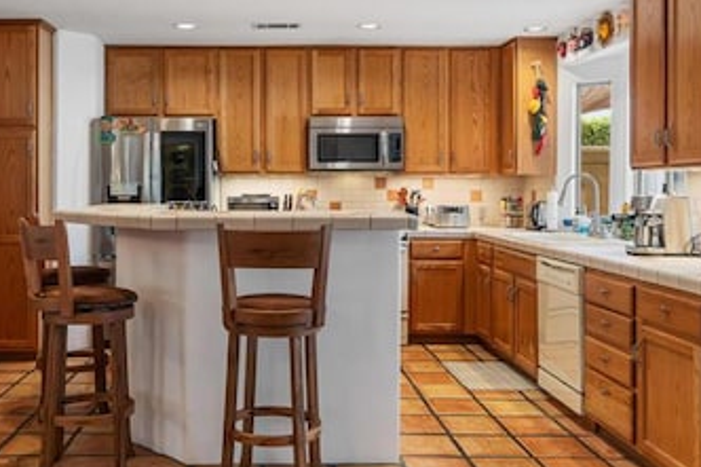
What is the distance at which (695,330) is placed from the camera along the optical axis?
3168mm

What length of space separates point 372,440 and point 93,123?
3523 mm

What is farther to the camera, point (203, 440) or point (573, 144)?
point (573, 144)

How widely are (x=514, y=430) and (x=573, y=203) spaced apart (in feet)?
7.83

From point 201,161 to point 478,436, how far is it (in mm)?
3051

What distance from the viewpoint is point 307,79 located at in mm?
6329

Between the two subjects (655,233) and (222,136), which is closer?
(655,233)

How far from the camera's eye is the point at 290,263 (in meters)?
3.02

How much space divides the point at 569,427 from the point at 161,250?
7.24 feet

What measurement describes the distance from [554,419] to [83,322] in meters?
2.49

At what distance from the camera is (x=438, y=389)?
4.96 m

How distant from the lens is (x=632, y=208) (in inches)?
191

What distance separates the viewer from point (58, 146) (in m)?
5.67

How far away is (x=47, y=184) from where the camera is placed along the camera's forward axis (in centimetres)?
554

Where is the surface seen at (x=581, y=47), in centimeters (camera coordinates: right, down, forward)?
(156, -127, 580)

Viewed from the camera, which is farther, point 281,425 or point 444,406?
point 444,406

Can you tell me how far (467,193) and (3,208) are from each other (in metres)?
3.52

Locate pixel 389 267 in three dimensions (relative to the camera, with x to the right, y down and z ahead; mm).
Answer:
(158, 139, 3542)

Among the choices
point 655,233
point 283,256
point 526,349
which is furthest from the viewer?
point 526,349

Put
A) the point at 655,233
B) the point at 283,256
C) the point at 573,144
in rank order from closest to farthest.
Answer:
the point at 283,256
the point at 655,233
the point at 573,144

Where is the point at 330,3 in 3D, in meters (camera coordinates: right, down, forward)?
(-0.12, -1.39, 4.97)

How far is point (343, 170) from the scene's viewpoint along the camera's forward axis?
250 inches

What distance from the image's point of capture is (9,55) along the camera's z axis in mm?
5305
